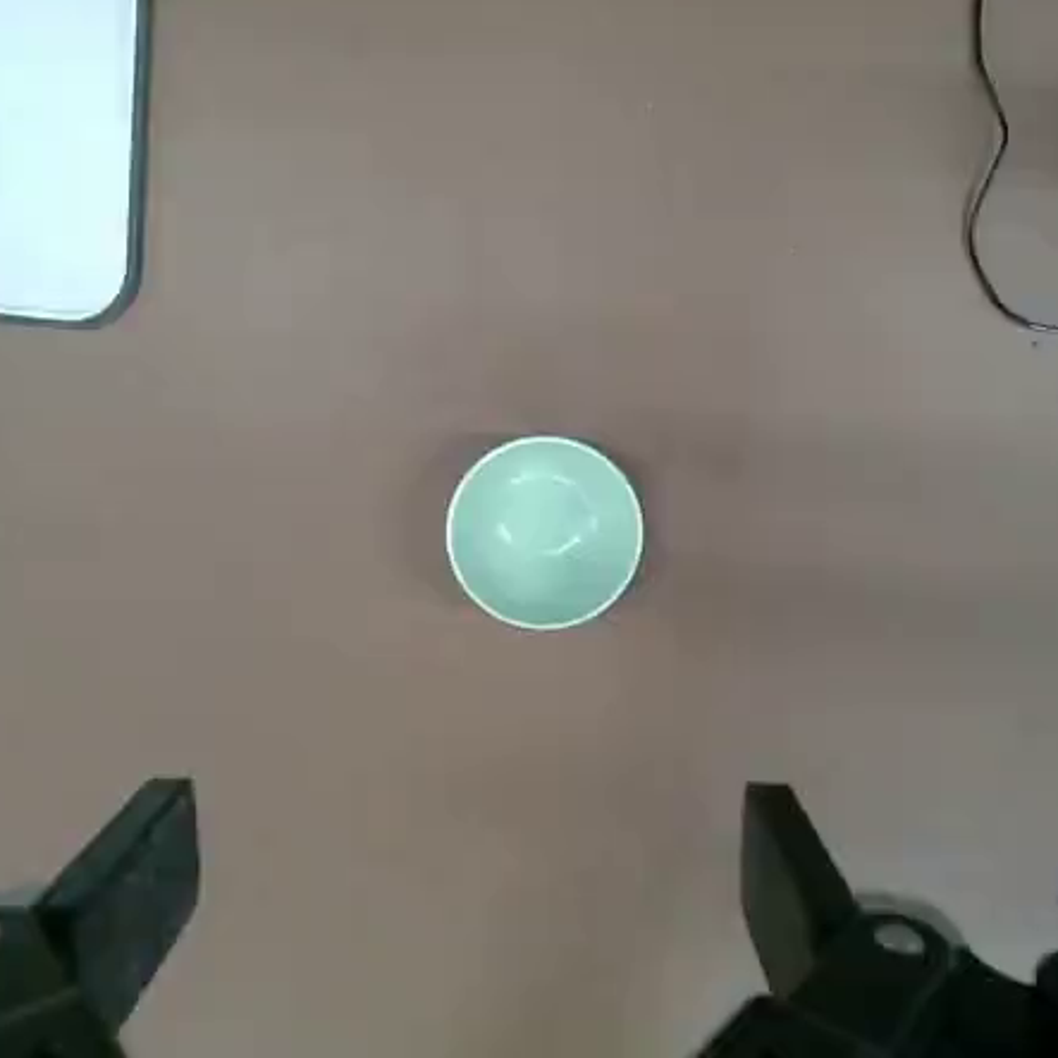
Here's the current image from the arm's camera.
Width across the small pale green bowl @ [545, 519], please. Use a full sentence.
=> The estimated width of the small pale green bowl @ [545, 519] is 12.3 centimeters.
